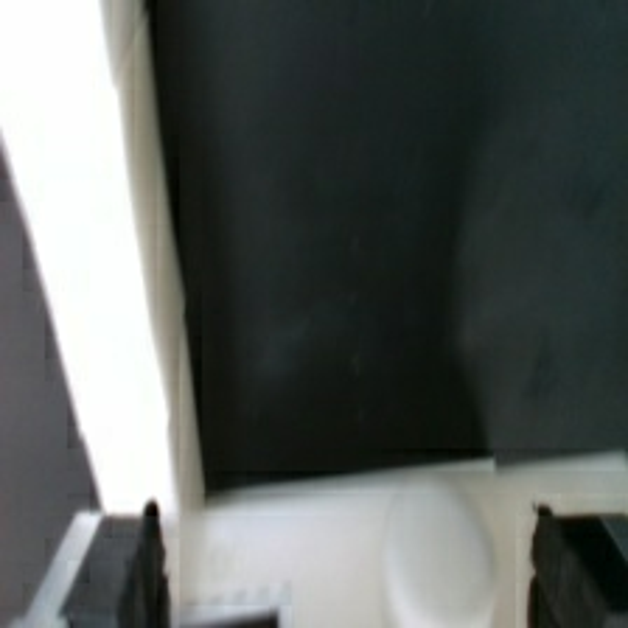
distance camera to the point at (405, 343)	152 mm
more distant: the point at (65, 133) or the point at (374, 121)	the point at (374, 121)
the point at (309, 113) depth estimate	120 mm
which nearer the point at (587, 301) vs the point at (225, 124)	the point at (225, 124)
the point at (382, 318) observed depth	147 mm
